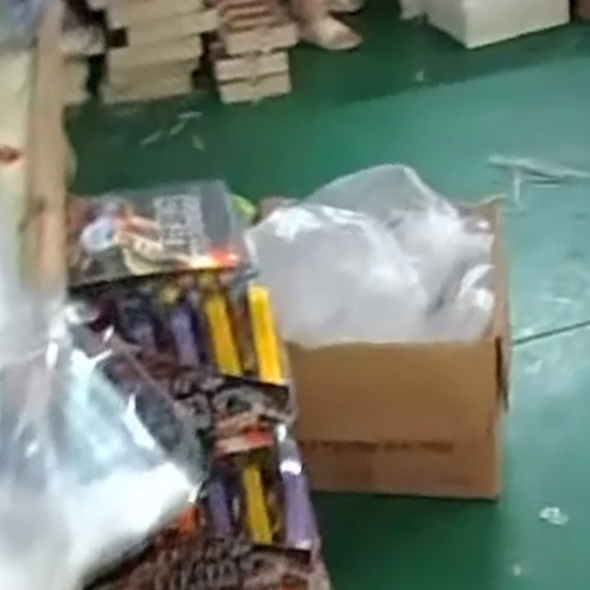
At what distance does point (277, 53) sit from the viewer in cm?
238.7

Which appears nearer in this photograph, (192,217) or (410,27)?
(192,217)

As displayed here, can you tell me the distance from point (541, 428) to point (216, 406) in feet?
2.12

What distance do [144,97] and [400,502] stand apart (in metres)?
1.44

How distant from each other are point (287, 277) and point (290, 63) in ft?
4.58

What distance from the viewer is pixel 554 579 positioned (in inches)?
47.62

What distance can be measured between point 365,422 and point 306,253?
0.824ft

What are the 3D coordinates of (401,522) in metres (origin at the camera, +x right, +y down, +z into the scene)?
(0.152, 0.318, 1.326)

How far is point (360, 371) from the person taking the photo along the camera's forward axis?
1.17 meters

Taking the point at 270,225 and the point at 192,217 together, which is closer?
the point at 192,217

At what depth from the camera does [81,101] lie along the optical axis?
2385mm

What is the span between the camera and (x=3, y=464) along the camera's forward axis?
0.62 metres

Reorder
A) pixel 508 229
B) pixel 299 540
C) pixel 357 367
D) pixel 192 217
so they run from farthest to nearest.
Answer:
1. pixel 508 229
2. pixel 357 367
3. pixel 299 540
4. pixel 192 217

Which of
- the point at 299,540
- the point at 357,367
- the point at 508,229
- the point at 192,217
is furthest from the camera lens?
the point at 508,229

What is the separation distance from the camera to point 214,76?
2.39 m

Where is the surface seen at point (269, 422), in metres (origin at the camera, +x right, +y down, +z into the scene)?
(-0.023, 0.123, 0.918)

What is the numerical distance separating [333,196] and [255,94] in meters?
1.20

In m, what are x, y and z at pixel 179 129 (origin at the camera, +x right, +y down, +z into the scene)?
(-0.287, -0.419, 2.360)

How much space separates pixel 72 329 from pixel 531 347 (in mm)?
1003

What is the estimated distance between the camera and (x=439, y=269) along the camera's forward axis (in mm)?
1217

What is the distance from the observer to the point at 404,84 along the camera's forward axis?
2393mm

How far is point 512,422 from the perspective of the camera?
1.36 m

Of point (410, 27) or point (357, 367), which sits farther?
point (410, 27)
